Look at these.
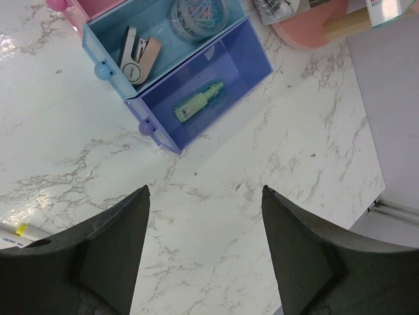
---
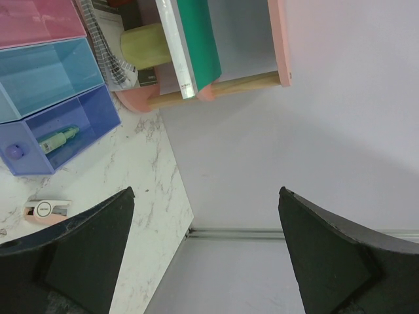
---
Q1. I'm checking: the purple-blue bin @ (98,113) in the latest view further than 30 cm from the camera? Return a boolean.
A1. true

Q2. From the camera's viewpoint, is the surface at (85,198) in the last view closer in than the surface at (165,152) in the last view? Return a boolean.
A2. true

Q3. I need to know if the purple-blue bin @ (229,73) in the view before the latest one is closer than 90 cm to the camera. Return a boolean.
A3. true

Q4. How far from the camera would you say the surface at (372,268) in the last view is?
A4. about 6.3 cm

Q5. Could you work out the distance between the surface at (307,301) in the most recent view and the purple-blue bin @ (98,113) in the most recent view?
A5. about 45.0 cm

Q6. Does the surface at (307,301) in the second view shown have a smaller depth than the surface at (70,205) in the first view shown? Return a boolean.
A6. true

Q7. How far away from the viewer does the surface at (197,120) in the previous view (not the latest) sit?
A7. about 33.2 cm

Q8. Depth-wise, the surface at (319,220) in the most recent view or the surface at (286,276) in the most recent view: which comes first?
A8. the surface at (319,220) in the most recent view

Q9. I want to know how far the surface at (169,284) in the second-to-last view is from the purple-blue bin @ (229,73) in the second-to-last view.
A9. about 32.8 cm

